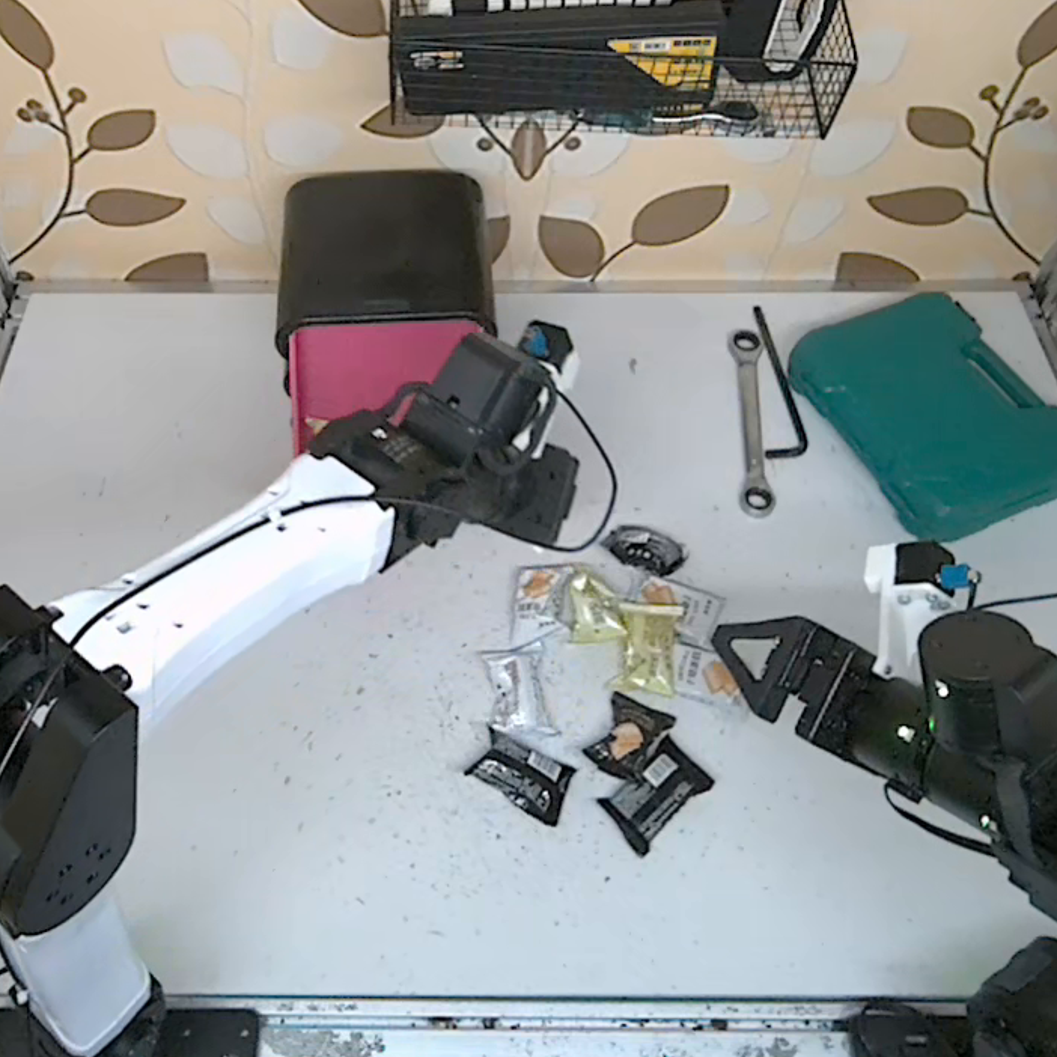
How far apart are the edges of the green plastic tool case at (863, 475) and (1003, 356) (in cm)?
22.3
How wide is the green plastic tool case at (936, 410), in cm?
24.8
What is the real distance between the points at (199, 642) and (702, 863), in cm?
52.7
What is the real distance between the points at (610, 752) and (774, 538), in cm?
27.6
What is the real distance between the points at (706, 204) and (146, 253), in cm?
61.6
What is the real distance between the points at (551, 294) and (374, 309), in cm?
33.3
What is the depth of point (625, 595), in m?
0.983
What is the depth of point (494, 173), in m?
1.147
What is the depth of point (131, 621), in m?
0.490
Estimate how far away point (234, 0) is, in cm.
99.9
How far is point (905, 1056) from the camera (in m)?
0.751
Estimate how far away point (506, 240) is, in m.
1.219
